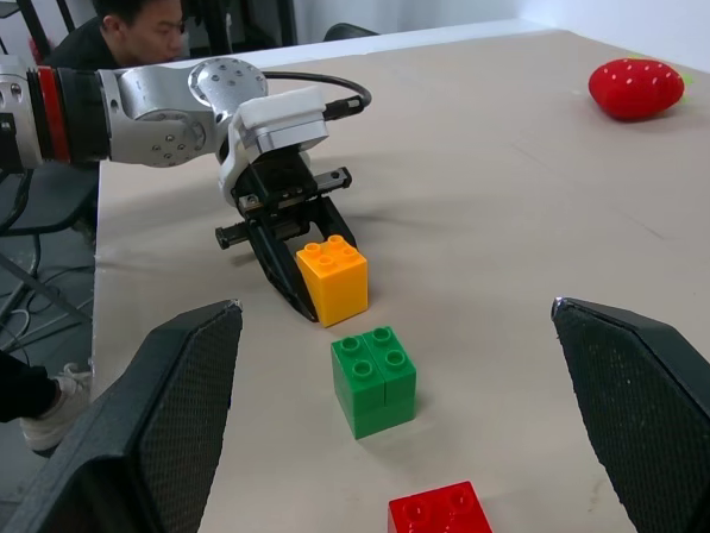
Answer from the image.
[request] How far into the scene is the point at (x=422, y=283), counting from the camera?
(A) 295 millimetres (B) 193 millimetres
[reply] (A)
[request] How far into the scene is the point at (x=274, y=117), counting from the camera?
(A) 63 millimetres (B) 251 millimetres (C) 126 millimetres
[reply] (B)
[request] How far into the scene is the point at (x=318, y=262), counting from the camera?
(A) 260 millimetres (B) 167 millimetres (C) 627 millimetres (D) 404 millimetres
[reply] (A)
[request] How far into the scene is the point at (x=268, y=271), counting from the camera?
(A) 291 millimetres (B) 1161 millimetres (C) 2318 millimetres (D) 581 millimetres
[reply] (A)
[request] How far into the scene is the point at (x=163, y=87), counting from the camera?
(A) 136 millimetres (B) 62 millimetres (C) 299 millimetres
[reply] (C)
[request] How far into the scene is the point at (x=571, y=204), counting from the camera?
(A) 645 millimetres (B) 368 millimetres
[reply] (B)
